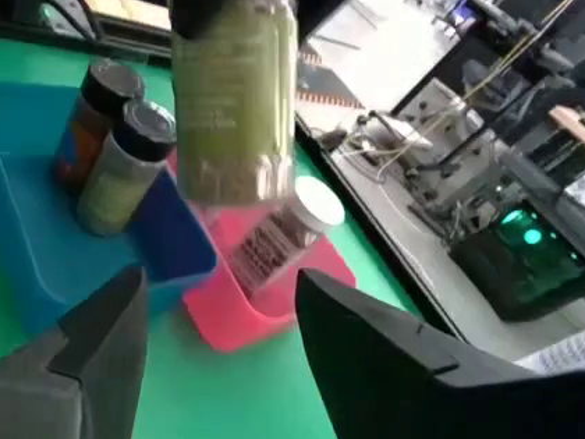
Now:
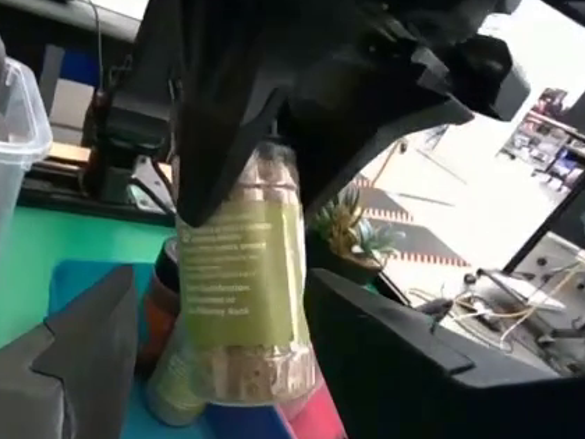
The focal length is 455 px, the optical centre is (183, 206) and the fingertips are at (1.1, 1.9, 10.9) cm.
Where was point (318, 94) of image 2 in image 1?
out of view
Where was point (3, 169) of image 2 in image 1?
out of view
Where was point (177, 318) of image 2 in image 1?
[105, 138]
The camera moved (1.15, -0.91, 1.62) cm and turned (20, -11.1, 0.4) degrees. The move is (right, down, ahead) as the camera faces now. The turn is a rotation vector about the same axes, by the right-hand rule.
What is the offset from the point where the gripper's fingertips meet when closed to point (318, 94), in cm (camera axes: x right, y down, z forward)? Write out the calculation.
In image 1: out of view, so can't triangulate
Depth ~ 17.2 cm
Right of the camera = (x - centre x) * depth / focal length = (318 - 183) * 17.2 / 455 = 5.1 cm
Down from the camera = (y - centre y) * depth / focal length = (94 - 206) * 17.2 / 455 = -4.2 cm
From the fingertips = (right, down, depth) - fingertips = (5.1, -4.2, 17.2) - (1.1, 1.9, 10.9) = (4.0, -6.1, 6.3) cm
Would the fingertips close on that exact spot? no
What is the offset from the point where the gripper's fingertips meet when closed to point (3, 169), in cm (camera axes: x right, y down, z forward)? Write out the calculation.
In image 1: out of view, so can't triangulate
Depth ~ 28.5 cm
Right of the camera = (x - centre x) * depth / focal length = (3 - 183) * 28.5 / 455 = -11.3 cm
Down from the camera = (y - centre y) * depth / focal length = (169 - 206) * 28.5 / 455 = -2.3 cm
From the fingertips = (right, down, depth) - fingertips = (-11.3, -2.3, 28.5) - (1.1, 1.9, 10.9) = (-12.4, -4.2, 17.6) cm
Would the fingertips close on that exact spot? no
